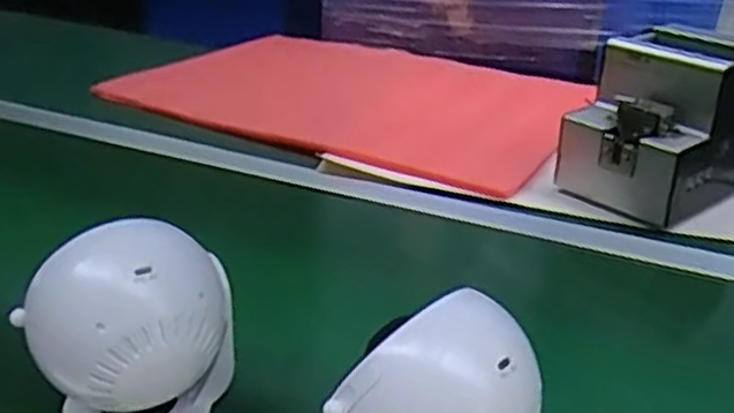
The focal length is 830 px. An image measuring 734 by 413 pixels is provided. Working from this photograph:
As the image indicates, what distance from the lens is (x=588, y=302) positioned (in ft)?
4.091

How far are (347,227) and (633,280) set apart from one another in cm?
43.5

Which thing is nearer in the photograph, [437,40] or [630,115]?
[630,115]

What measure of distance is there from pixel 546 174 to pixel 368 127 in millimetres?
319

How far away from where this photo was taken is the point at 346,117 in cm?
111.0

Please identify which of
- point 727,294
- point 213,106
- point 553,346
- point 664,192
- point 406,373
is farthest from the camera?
point 553,346

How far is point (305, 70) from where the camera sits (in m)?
1.170

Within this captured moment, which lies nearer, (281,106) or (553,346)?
(281,106)

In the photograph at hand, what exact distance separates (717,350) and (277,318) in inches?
25.69

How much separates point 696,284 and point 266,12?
132.4 cm

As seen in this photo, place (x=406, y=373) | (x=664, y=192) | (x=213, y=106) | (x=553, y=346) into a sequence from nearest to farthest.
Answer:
1. (x=406, y=373)
2. (x=664, y=192)
3. (x=213, y=106)
4. (x=553, y=346)

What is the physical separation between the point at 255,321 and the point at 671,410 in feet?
2.072

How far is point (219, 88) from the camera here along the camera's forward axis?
1091 millimetres

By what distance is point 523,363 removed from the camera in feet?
1.312

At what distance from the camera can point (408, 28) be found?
1213 mm

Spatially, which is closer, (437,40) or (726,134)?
(726,134)

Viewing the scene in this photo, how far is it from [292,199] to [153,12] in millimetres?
876

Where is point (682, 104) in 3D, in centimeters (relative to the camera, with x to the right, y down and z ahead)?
(29.0, -9.4, 76.5)

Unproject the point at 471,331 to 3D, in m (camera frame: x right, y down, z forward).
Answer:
(0.049, 0.059, 0.392)

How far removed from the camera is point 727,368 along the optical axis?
1.175 m

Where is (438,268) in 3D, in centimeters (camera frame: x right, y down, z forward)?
(11.4, 9.8, 133.2)

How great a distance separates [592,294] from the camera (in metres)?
1.243

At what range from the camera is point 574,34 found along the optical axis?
113.6cm
